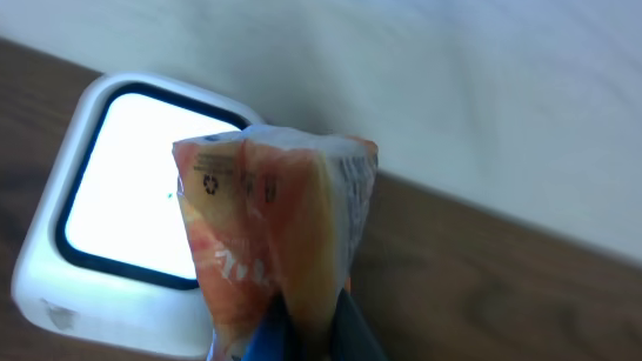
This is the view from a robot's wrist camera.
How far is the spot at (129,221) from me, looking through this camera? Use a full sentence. Along the camera's viewing axis, the spot at (129,221) is 0.155 meters out.
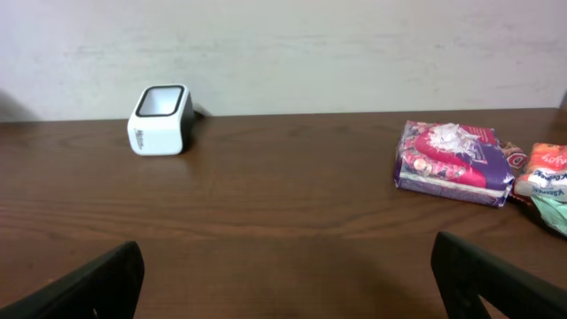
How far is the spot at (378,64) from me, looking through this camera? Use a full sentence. Along the camera's viewing axis, the spot at (378,64) is 0.546 meters out.
